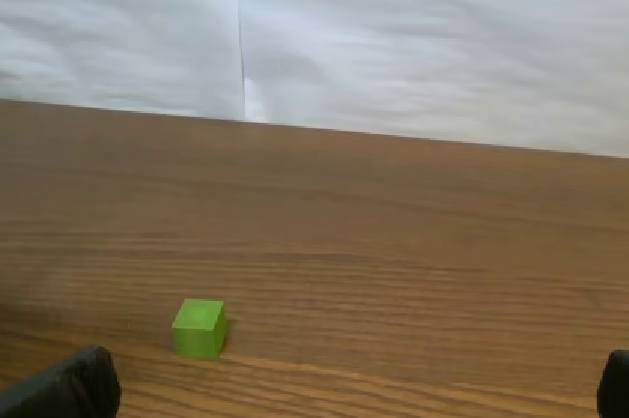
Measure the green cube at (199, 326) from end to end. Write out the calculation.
True size ≈ 3.7 cm
Edge pixels: (199, 299), (199, 357)
Apparent size = 357 - 299 = 58 px
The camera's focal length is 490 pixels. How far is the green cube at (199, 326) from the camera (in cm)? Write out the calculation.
Distance = focal length × true size / apparent size = 490 × 3.7 / 58 = 31.3 cm
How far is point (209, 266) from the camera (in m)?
0.395
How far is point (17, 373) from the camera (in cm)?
29.8
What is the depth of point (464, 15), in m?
0.546
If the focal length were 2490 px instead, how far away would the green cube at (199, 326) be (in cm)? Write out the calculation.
Distance = focal length × true size / apparent size = 2490 × 3.7 / 58 = 158.8 cm
